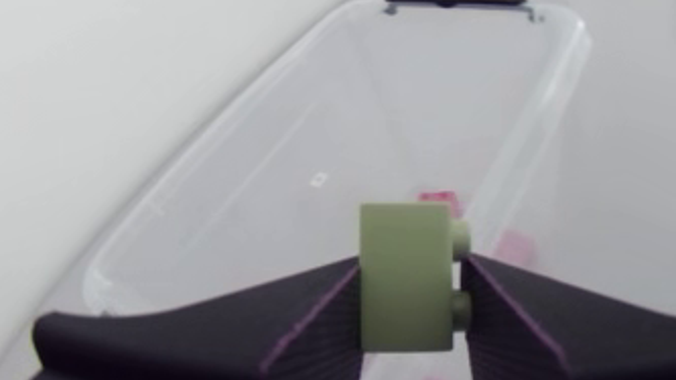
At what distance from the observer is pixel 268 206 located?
1.042 feet

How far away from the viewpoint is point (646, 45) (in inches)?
16.59

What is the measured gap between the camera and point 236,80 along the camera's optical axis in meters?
0.691

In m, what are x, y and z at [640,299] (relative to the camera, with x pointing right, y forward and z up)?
(0.208, 0.268, -0.084)

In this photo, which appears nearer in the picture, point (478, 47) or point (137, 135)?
point (478, 47)

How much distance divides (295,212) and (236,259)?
0.188 feet

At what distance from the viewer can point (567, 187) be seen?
35.4cm

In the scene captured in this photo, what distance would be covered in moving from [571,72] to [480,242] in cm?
10.8

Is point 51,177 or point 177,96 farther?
point 177,96

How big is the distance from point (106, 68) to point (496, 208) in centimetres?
54.7

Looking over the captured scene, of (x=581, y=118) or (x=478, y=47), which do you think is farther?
(x=581, y=118)

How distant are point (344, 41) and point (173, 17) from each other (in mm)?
363

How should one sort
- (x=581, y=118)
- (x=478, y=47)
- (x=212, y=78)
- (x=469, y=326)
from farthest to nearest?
(x=212, y=78)
(x=581, y=118)
(x=478, y=47)
(x=469, y=326)

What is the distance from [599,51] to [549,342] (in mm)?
510

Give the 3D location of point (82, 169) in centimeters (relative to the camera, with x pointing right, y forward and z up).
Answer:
(-34.8, 55.4, 1.8)

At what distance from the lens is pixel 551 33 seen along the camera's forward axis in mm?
241

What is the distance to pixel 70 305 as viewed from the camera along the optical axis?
513 millimetres

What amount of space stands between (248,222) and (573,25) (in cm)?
23.6

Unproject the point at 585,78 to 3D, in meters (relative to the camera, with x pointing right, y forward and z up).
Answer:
(0.261, 0.427, 0.116)

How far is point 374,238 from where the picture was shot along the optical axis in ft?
0.333

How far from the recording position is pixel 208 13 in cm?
61.6

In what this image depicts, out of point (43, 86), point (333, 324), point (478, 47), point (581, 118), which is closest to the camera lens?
point (333, 324)

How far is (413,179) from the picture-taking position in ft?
1.386
